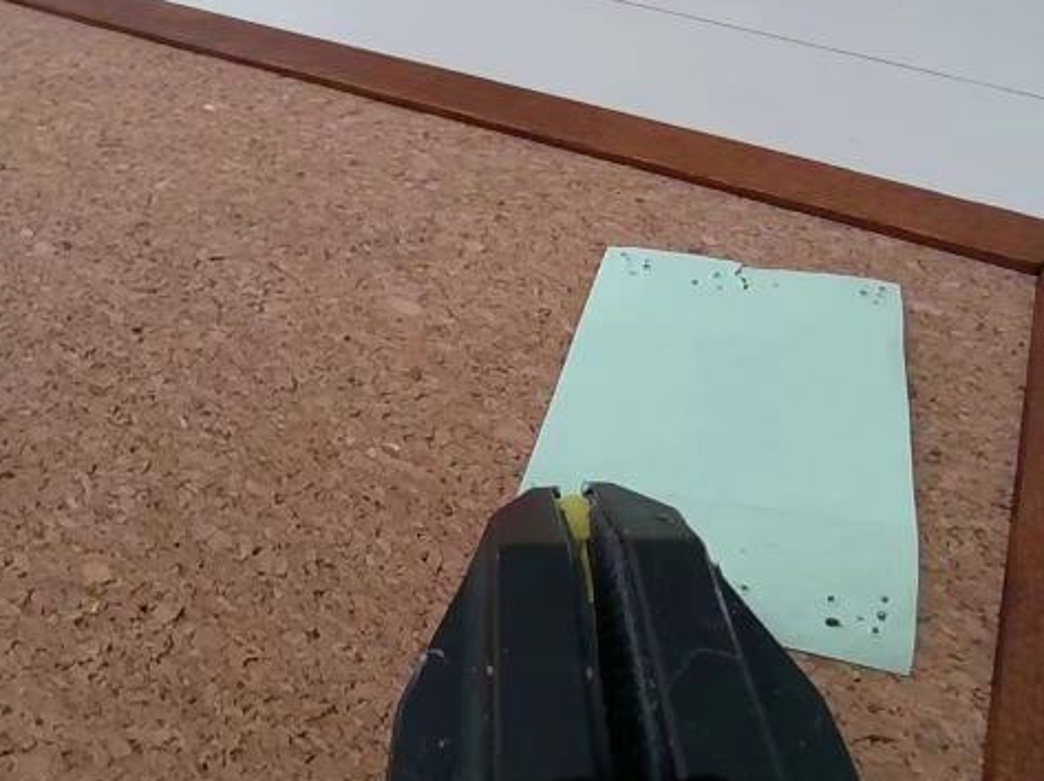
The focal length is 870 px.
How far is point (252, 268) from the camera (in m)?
0.151
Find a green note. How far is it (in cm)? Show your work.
Pixel: (764, 457)
Edges: (540, 430), (911, 480)
Size in the image = √((911 - 540)² + (480 - 430)²) = 374 px
Physical size ≈ 5.3 cm
Distance = focal length × physical size / size in the image = 870 × 5.3 / 374 = 12.3 cm
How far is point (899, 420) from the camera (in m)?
0.130
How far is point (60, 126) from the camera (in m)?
0.186
